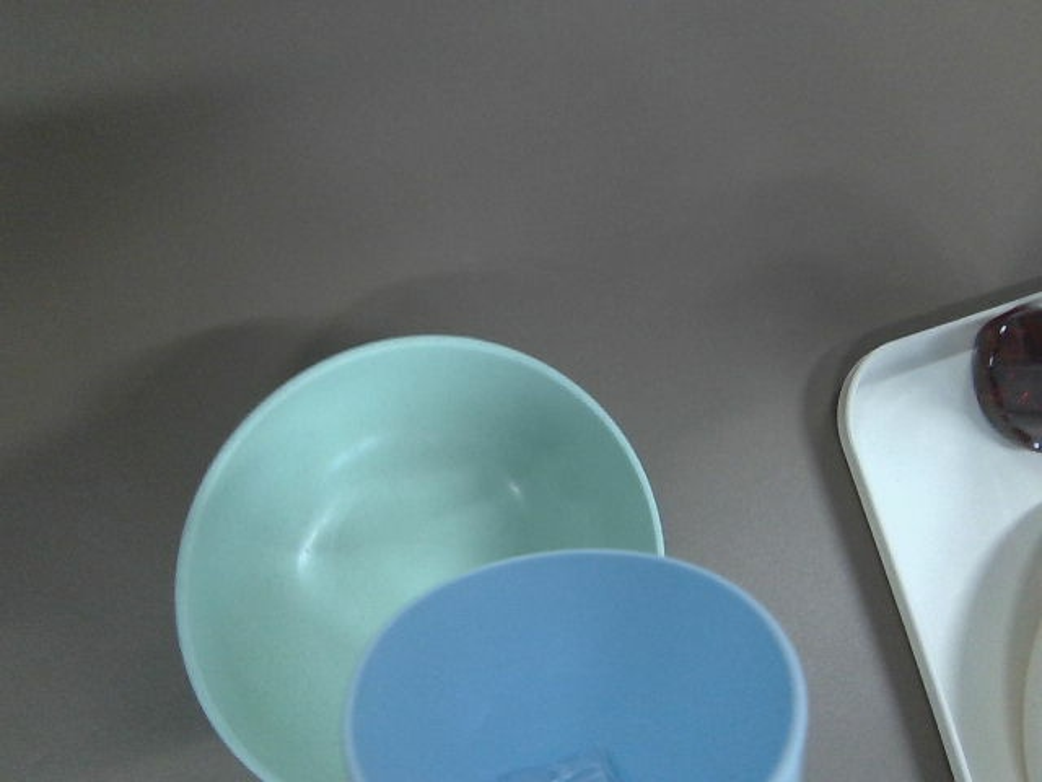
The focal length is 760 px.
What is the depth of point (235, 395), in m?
0.260
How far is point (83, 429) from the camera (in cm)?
24.6
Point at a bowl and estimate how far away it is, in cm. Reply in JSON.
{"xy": [635, 660], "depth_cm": 16.7}
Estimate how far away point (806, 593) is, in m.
0.307
